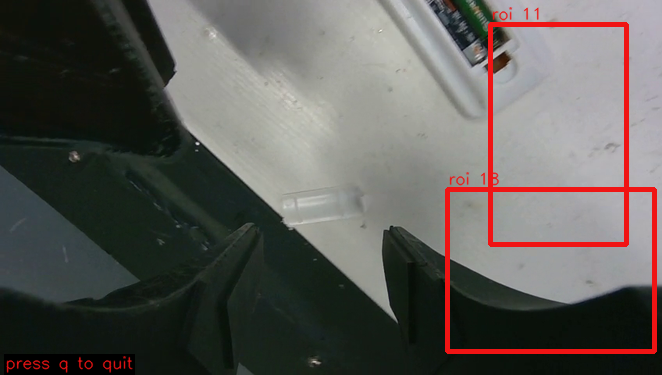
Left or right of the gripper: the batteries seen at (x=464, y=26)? right
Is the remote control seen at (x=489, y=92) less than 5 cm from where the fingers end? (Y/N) N
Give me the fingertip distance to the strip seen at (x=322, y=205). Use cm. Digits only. 8
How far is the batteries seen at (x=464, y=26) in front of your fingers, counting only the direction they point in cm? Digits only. 9
